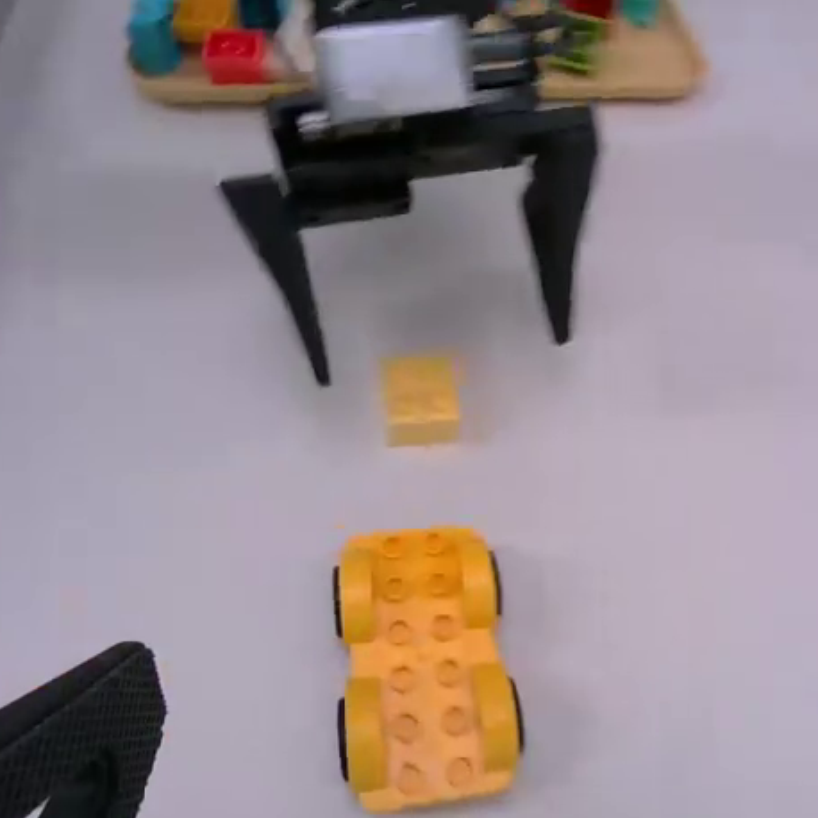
### How far to go forward till I'm level with the small block seen at (420, 402) in millimetres?
205 millimetres

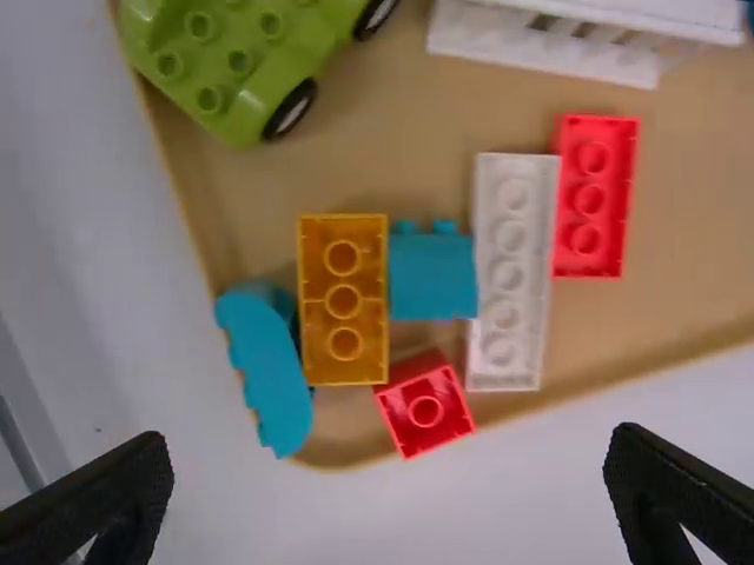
### How far to go forward till I'm level with the orange-yellow brick seen at (312, 248) in millimetres?
88 millimetres

